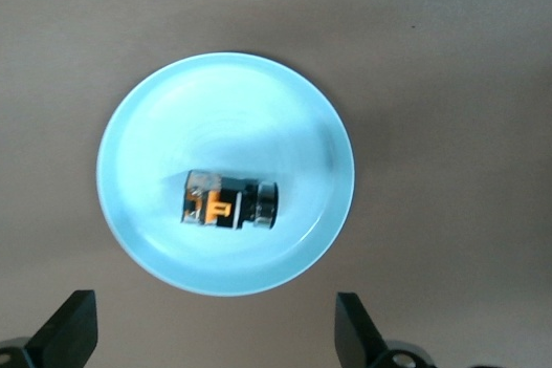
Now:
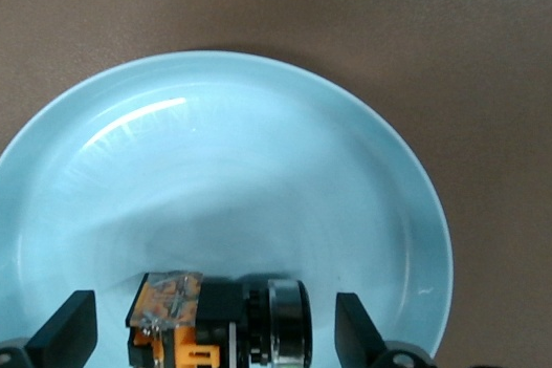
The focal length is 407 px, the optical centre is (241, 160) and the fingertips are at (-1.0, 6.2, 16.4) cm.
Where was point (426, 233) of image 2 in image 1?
[343, 165]
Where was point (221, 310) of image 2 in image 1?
[234, 186]
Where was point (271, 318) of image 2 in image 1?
[258, 197]
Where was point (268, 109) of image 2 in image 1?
[270, 88]
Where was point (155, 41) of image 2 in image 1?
[215, 43]
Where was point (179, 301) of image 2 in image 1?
[210, 182]
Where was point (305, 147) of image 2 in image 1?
[287, 111]
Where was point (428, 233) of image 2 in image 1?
[344, 165]
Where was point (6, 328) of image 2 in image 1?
[112, 192]
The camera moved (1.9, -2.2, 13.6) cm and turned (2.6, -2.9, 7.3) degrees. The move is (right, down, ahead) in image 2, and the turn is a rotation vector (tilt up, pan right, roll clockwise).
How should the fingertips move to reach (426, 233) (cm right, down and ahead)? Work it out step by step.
In image 1: (343, 165)
Lens distortion: small
Corrected for the turn = (343, 165) rotated by (-2.6, 2.9, -7.3) degrees = (366, 169)
Shift in y = 169 - 233 = -64 px
Pixels from centre = 169 - 160 = 9 px
Depth = (focal length * move down - pixels from centre * move ahead) / shift = (407 * (-2.2) - 9 * 13.6) / (-64) = (-895.4 - 122.4) / (-64) = -1017.8 / (-64) = 15.9 cm
Right of the camera = (x - centre x) * depth / focal length = (426 - 241) * 15.9 / 407 = 7.2 cm
Down from the camera = (y - centre y) * depth / focal length = (233 - 160) * 15.9 / 407 = 2.9 cm
From the fingertips = (right, down, depth) - fingertips = (7.2, 2.9, 15.9) - (-1.0, 6.2, 16.4) = (8.2, -3.3, -0.5) cm
Between the fingers? no
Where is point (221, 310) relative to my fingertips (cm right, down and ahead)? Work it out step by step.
In image 1: (234, 186)
Lens distortion: small
Corrected for the turn = (234, 186) rotated by (-2.6, 2.9, -7.3) degrees = (259, 204)
Shift in y = 204 - 310 = -106 px
Pixels from centre = 204 - 160 = 44 px
Depth = (focal length * move down - pixels from centre * move ahead) / shift = (407 * (-2.2) - 44 * 13.6) / (-106) = (-895.4 - 598.4) / (-106) = -1493.8 / (-106) = 14.1 cm
Right of the camera = (x - centre x) * depth / focal length = (221 - 241) * 14.1 / 407 = -0.7 cm
Down from the camera = (y - centre y) * depth / focal length = (310 - 160) * 14.1 / 407 = 5.2 cm
From the fingertips = (right, down, depth) - fingertips = (-0.7, 5.2, 14.1) - (-1.0, 6.2, 16.4) = (0.3, -1.0, -2.3) cm
Between the fingers? maybe
